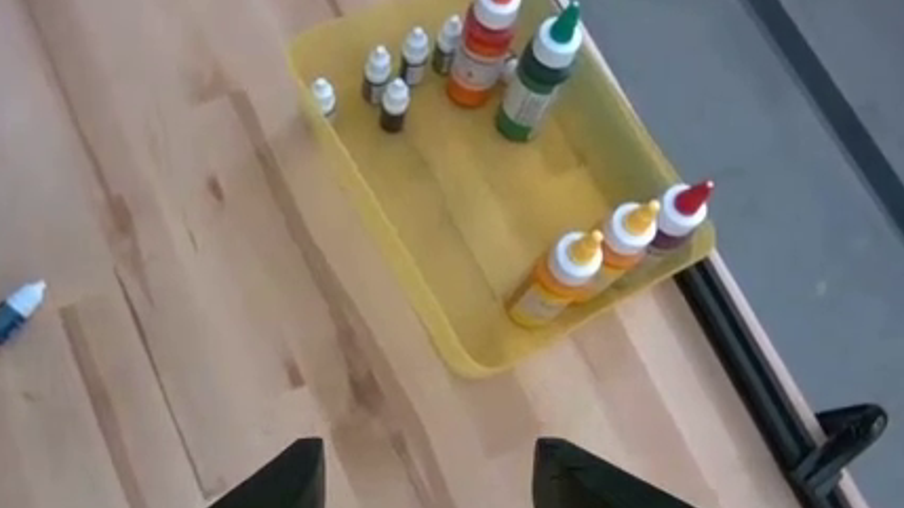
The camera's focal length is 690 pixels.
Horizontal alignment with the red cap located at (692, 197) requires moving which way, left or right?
right
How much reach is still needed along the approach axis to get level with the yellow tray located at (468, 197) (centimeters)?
41.1
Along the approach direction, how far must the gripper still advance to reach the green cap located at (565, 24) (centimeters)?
36.2
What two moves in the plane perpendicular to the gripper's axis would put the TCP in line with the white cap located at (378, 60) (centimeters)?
left 1.0, up 8.1
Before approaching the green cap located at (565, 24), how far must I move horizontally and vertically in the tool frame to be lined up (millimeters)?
right 104, up 99
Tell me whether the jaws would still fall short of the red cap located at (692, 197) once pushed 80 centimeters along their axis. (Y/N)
N
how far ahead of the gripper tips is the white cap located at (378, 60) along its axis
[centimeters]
41.7
